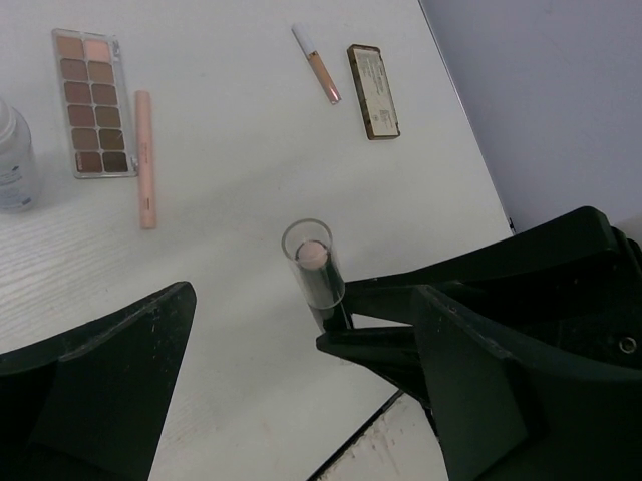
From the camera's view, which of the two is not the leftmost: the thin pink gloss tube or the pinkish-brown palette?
the thin pink gloss tube

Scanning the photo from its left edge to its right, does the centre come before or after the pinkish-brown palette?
after

